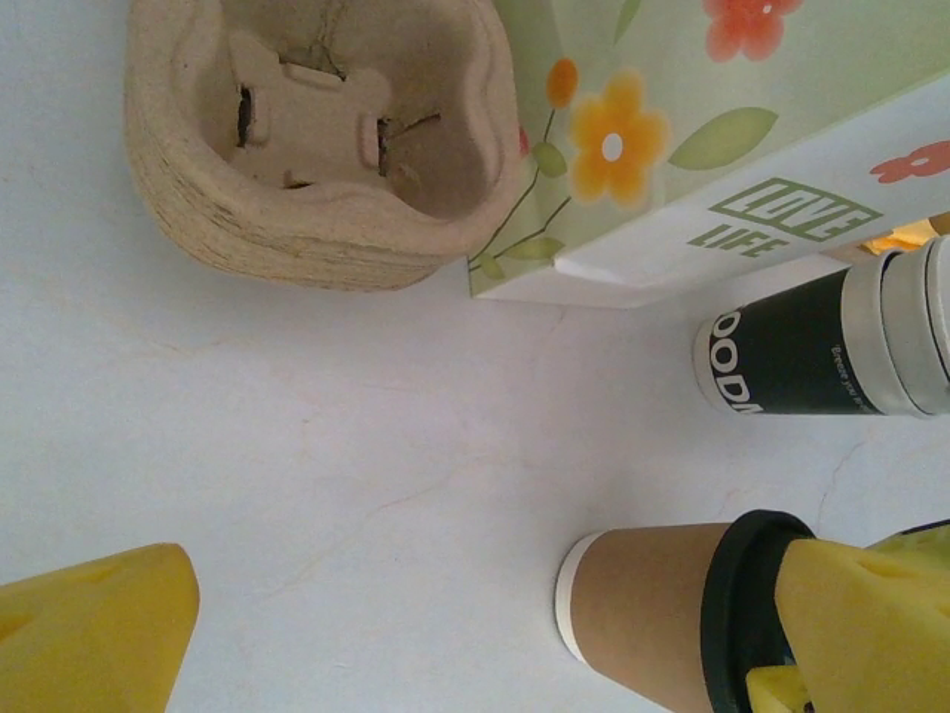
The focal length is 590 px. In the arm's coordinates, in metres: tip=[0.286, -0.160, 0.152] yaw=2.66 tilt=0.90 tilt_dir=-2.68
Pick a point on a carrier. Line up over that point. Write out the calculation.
Carrier: pixel (319, 134)
Going straight down, the gripper lands at: (251, 534)
Offset right in the picture: about -0.002 m
Offset up in the picture: about 0.129 m
Picture right, in the arm's axes = (cos(yaw), sin(yaw)) = (cos(2.66), sin(2.66)) = (-0.886, 0.463)
Picture up, in the arm's axes = (-sin(yaw), cos(yaw)) = (-0.463, -0.886)
Move = offset right * picture right + offset up * picture up = -0.002 * (-0.886, 0.463) + 0.129 * (-0.463, -0.886) = (-0.058, -0.115) m
Target = tip + move = (0.286, -0.160) + (-0.058, -0.115) = (0.228, -0.275) m
Distance to move = sqrt((-0.058)^2 + (-0.115)^2) = 0.129 m
Lined up already (within 0.02 m)? 0.129 >= 0.02, so no
